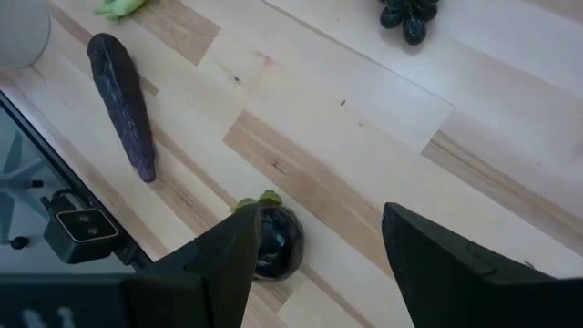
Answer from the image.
A lid slides in horizontally and hides the dark round fruit at pixel (x=392, y=16) only after hiding the aubergine at pixel (x=116, y=77). From which side of the image does it enter: right or left? -> left
If the arm adds an item to the right end of the row formed by the dark round fruit at pixel (x=392, y=16) and the aubergine at pixel (x=116, y=77), which one does it go next to, the dark round fruit at pixel (x=392, y=16) or the aubergine at pixel (x=116, y=77)? -> the dark round fruit
